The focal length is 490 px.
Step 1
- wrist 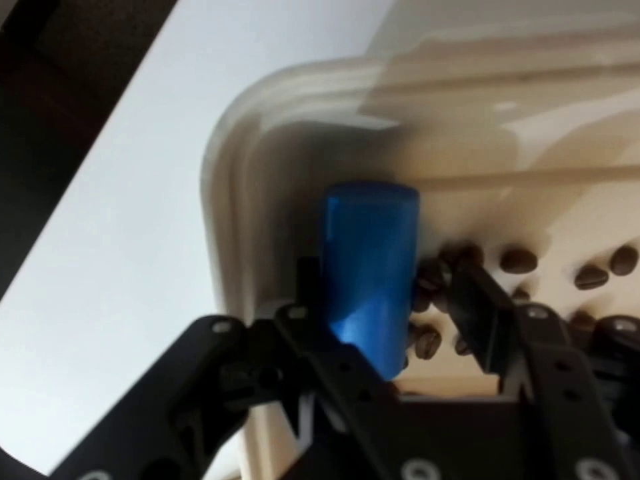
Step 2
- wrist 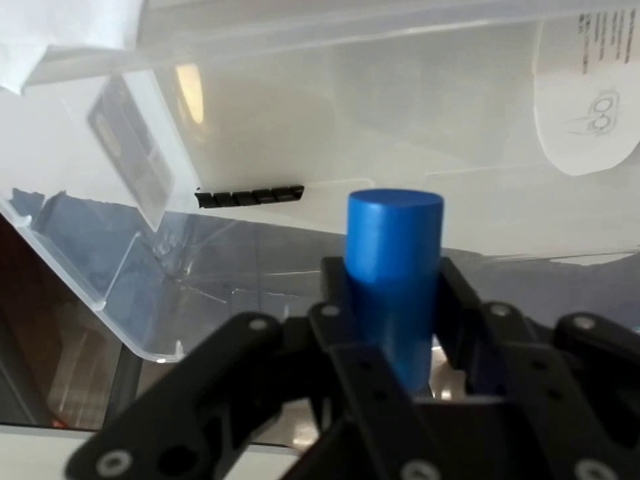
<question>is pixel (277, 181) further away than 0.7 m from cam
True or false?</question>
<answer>False.</answer>
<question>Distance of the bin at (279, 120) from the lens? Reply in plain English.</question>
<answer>The bin at (279, 120) has a depth from the camera of 0.292 m.</answer>
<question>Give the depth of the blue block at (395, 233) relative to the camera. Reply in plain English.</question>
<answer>The depth of the blue block at (395, 233) is 0.143 m.</answer>
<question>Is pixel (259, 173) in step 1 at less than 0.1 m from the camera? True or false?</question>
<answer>False.</answer>
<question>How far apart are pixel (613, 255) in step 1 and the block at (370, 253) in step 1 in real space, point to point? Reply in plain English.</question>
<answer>The Euclidean distance from pixel (613, 255) in step 1 to the block at (370, 253) in step 1 measures 0.093 m.</answer>
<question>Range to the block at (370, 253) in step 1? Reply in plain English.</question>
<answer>Looking through the camera, the block at (370, 253) in step 1 is about 0.144 m away.</answer>
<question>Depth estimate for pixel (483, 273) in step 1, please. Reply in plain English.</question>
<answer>From the look of it, pixel (483, 273) in step 1 is 0.154 m from the camera.</answer>
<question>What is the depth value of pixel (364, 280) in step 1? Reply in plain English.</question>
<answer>Looking through the camera, pixel (364, 280) in step 1 is about 0.146 m away.</answer>
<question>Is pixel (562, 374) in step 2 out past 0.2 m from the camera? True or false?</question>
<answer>False.</answer>
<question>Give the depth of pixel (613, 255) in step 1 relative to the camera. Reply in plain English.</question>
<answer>From the look of it, pixel (613, 255) in step 1 is 0.176 m from the camera.</answer>
